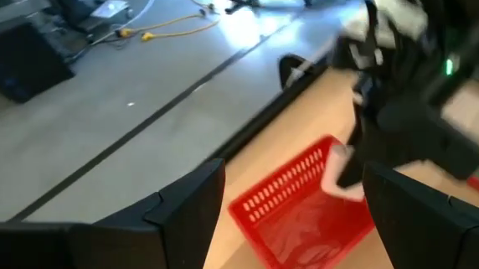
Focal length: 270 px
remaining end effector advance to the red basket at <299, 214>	0.176 m
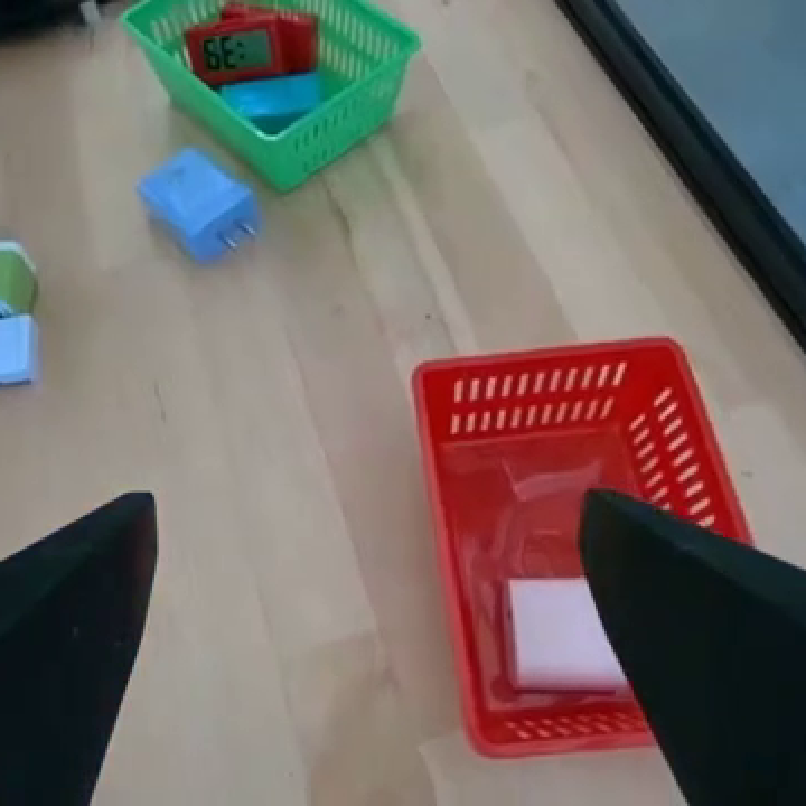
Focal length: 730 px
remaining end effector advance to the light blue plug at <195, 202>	0.321 m
